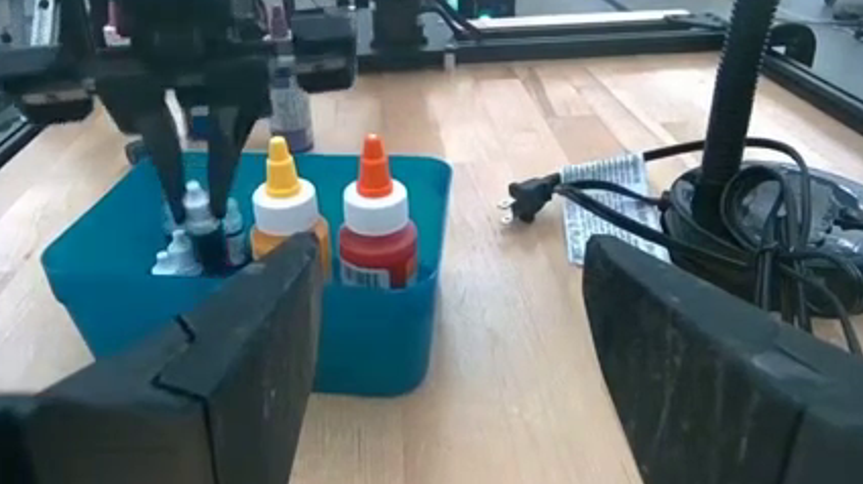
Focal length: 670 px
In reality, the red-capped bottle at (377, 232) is 0.026m wide.
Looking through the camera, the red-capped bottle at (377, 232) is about 0.269m away.
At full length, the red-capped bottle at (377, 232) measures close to 0.062m.
